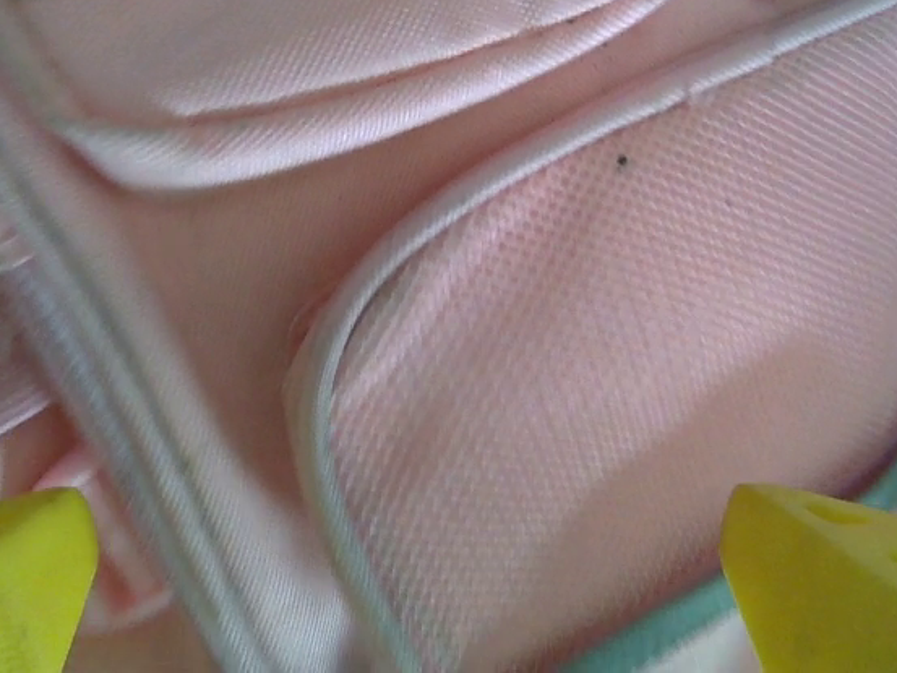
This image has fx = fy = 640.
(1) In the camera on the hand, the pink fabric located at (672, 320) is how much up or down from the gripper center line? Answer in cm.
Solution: 1.4 centimeters up
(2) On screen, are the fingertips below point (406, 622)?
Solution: no
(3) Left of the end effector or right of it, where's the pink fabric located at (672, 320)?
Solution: right
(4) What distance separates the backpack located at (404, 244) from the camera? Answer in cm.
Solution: 10.0 centimeters
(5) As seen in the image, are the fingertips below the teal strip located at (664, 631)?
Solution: no
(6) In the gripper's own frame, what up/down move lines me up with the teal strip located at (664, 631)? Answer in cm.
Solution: 4.1 centimeters down
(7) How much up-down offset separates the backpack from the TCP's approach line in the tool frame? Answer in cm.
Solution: 3.3 centimeters up
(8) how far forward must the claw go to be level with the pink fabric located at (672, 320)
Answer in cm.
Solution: 3.4 centimeters
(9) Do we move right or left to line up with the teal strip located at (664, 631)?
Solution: right
